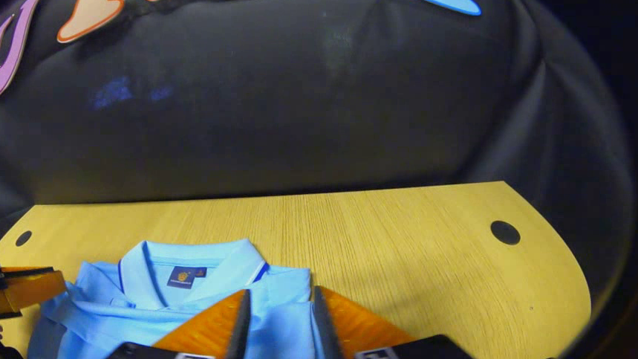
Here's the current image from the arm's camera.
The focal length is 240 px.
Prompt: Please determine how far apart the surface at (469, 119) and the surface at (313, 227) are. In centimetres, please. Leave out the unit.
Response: 31.8

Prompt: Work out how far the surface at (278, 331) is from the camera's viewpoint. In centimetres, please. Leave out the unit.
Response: 13.1

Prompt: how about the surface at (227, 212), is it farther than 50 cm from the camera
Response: No.

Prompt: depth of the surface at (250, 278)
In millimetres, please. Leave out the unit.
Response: 186

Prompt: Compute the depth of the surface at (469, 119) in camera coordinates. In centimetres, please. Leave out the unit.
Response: 32.2

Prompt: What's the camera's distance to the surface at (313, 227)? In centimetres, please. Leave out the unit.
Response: 27.1

